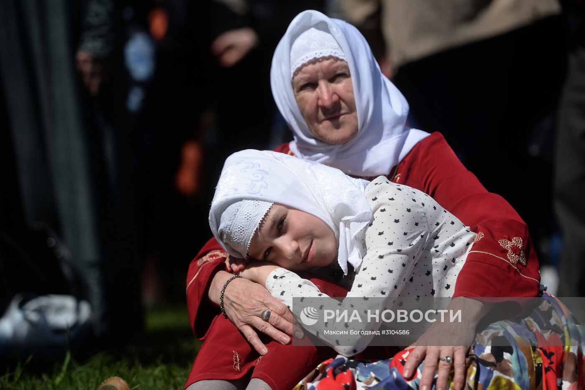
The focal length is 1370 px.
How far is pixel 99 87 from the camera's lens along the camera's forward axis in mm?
9250

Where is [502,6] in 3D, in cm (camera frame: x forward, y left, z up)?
(945, -145, 129)

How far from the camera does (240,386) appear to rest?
5.02 meters

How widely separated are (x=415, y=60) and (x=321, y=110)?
3963mm

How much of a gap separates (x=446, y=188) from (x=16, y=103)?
405 centimetres

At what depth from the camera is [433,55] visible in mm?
10031

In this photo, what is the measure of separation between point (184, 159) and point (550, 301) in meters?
9.69

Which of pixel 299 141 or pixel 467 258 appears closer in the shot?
pixel 467 258

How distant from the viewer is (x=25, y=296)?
28.6ft

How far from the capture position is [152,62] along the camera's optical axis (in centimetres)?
1258

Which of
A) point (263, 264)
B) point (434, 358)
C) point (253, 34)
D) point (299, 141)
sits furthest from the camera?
point (253, 34)

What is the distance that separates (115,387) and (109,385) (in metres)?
0.04

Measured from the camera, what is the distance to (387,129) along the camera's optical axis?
6.17 meters

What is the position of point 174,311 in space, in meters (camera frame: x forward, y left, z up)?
(11.81, 1.02, -1.00)

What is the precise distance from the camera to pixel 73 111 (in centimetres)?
895

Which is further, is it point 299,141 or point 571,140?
point 571,140

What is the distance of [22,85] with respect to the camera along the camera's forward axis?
8.81 m

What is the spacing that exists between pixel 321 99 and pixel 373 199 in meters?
1.35

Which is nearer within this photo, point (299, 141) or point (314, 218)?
point (314, 218)

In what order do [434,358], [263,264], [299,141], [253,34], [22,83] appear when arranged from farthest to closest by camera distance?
[253,34] → [22,83] → [299,141] → [263,264] → [434,358]

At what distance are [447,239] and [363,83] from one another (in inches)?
51.7

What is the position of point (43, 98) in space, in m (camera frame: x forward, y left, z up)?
(8.94, 1.62, 0.63)

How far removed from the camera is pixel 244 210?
16.4 feet
